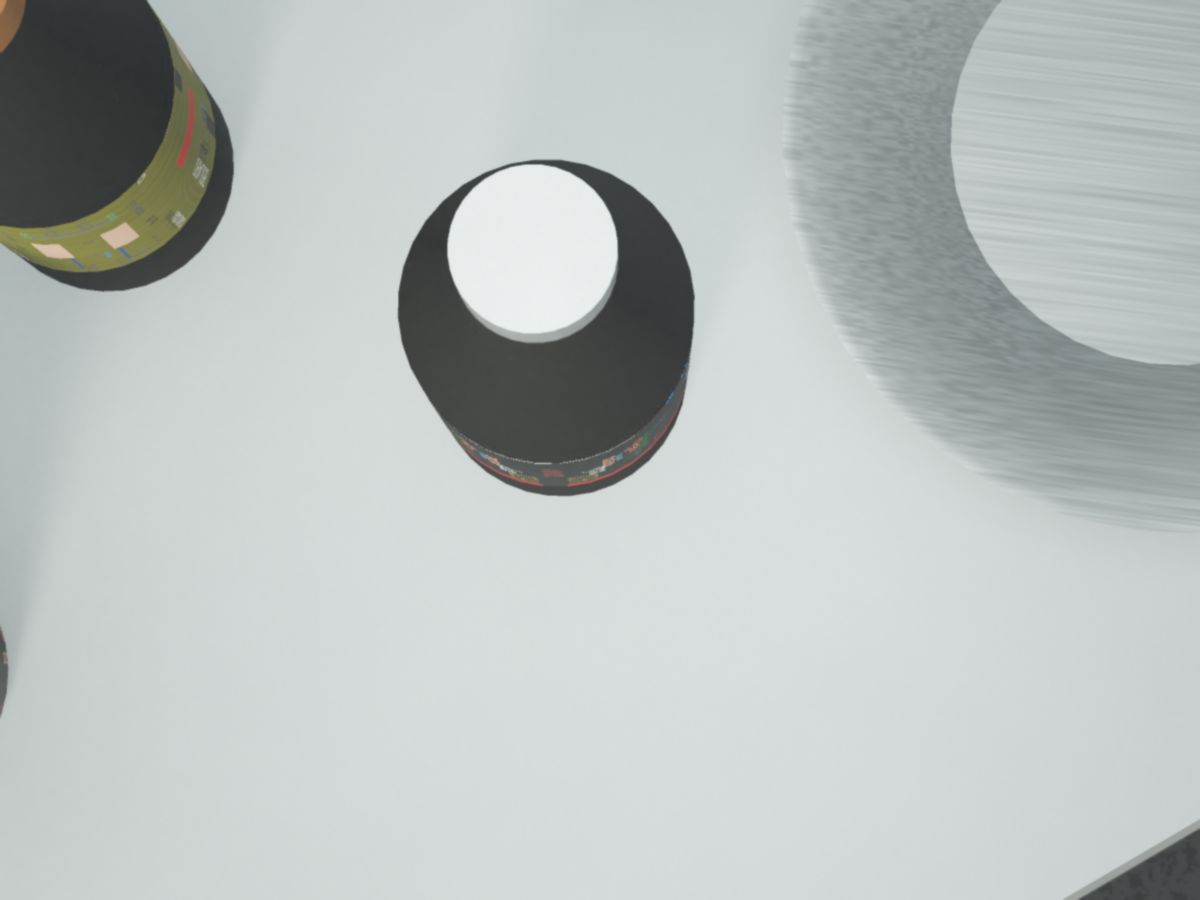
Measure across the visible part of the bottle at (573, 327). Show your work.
Actual size ≈ 5.9 cm
Edges: (399, 327), (693, 327)
Size in the image = 693 - 399 = 294 px
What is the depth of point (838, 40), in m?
0.894
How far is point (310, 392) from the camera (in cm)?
90.3
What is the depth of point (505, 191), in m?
0.673
